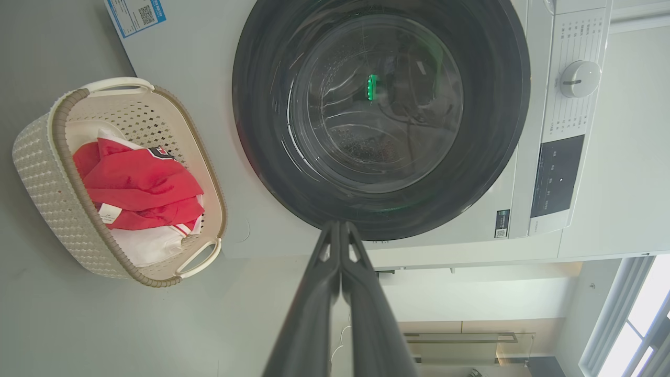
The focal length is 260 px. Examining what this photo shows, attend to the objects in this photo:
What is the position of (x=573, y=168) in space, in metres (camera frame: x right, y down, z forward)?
(0.370, -0.027, 0.386)

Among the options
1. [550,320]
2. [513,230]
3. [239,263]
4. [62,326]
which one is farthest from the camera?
[550,320]

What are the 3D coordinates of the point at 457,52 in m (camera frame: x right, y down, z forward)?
(0.180, -0.196, 0.370)

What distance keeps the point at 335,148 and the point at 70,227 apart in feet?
1.282

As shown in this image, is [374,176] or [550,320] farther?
[550,320]

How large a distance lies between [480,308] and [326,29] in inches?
140.66

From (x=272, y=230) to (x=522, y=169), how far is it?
0.479 metres

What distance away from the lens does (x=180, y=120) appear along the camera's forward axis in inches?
16.87

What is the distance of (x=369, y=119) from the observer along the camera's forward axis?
45.9cm

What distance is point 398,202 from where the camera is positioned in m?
0.456

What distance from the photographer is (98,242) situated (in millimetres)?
289

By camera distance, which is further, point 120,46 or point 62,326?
point 120,46

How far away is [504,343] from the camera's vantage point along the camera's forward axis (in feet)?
10.171

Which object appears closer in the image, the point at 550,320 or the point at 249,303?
the point at 249,303

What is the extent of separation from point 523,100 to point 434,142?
0.134 meters

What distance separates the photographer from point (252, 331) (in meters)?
0.756

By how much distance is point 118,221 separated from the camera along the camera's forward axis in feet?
1.161

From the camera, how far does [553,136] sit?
0.369m

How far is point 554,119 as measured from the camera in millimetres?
358

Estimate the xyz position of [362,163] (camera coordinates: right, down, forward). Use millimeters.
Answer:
(52, -41, 483)

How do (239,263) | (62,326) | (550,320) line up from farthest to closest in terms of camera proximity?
(550,320)
(239,263)
(62,326)

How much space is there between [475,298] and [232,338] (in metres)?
3.115

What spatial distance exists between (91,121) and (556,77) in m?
0.666
